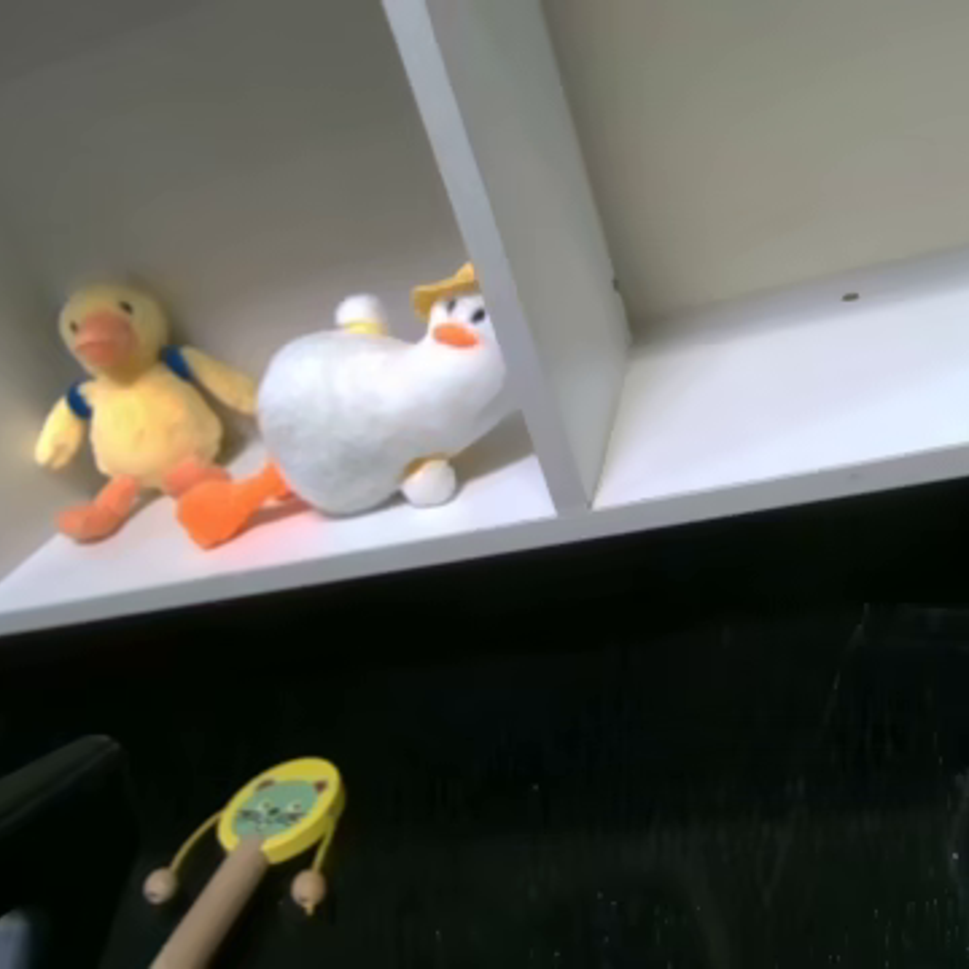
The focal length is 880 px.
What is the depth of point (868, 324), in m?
0.40
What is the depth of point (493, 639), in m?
0.43
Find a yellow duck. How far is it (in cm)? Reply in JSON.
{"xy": [157, 434], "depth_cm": 45.2}
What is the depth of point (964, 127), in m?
0.42
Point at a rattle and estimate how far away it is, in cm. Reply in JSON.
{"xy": [281, 811], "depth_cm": 34.3}
